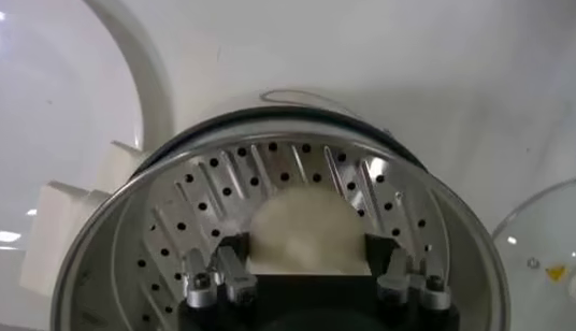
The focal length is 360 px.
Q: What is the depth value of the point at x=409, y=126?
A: Roughly 422 millimeters.
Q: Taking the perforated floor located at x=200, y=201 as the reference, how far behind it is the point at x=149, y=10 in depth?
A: Roughly 84 millimeters.
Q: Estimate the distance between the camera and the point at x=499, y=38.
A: Roughly 395 millimeters.
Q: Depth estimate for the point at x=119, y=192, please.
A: Roughly 191 millimeters.
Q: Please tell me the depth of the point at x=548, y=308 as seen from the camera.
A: Roughly 498 millimeters.
